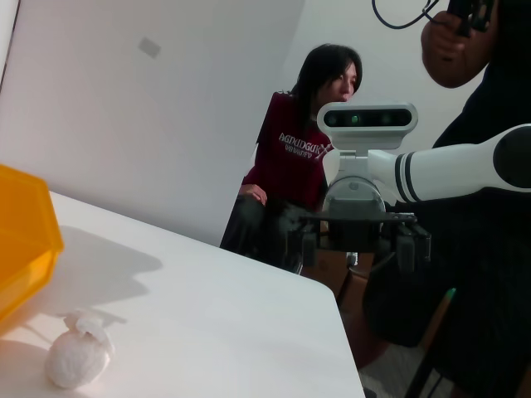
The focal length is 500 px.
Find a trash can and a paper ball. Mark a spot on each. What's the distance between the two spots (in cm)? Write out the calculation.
Trash can: at (25, 240), depth ≈ 49.9 cm
Paper ball: at (79, 357), depth ≈ 39.8 cm
Offset across the image ≈ 12.2 cm
Depth offset = 49.9 − 39.8 = 10.1 cm
Total distance = √(offset across the image² + depth offset²) = √(12.2² + 10.1²) = 15.8 cm
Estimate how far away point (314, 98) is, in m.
1.649
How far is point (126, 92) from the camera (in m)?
0.799
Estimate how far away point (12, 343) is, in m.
0.446
